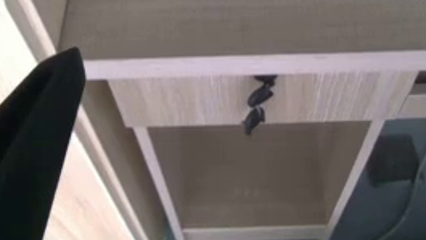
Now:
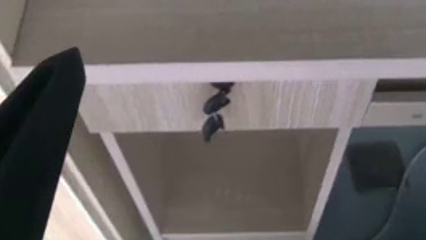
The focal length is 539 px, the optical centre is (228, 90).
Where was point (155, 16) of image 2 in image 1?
[198, 10]
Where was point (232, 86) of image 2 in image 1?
[275, 79]
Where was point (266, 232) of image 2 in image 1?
[285, 226]
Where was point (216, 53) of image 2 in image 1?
[262, 46]
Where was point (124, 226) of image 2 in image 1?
[147, 221]
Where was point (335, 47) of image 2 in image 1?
[381, 39]
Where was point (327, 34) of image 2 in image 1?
[372, 27]
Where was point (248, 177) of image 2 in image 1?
[266, 172]
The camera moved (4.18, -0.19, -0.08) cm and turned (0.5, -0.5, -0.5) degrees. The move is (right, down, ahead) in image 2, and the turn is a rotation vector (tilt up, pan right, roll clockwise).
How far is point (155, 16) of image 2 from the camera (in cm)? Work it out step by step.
Same point in image 1: (198, 10)
Lens distortion: small
Corrected for the turn = (198, 10) rotated by (-0.5, 0.5, 0.5) degrees = (203, 15)
Shift in x = 203 - 155 = 48 px
Pixels from centre = 203 - 228 = -25 px
Depth = (focal length * move right - pixels from centre * move ahead) / shift = (539 * 4.18 - (-25) * (-0.08)) / 48 = (2253.02 - 2) / 48 = 2251.02 / 48 = 46.9 cm
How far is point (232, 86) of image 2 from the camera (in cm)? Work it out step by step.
Same point in image 1: (275, 79)
Lens distortion: small
Corrected for the turn = (275, 79) rotated by (-0.5, 0.5, 0.5) degrees = (280, 84)
Shift in x = 280 - 232 = 48 px
Pixels from centre = 280 - 228 = 52 px
Depth = (focal length * move right - pixels from centre * move ahead) / shift = (539 * 4.18 - 52 * (-0.08)) / 48 = (2253.02 - (-4.16)) / 48 = 2257.18 / 48 = 47.0 cm
